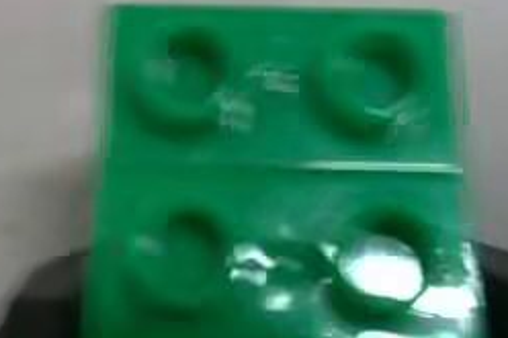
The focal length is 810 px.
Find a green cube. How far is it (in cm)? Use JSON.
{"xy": [281, 185], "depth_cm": 7.6}
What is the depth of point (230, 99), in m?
0.078
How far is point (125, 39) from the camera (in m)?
0.080
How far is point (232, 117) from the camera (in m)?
0.078
